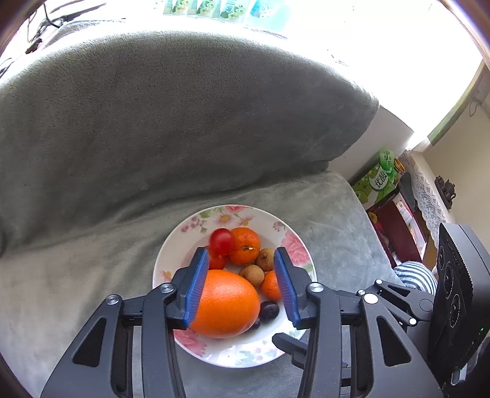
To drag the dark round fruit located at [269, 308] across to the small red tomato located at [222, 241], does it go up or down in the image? up
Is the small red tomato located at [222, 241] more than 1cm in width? yes
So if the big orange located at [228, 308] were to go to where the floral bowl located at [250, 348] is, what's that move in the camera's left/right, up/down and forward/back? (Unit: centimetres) 2.0cm to the right, 6.5cm down and 1.8cm forward
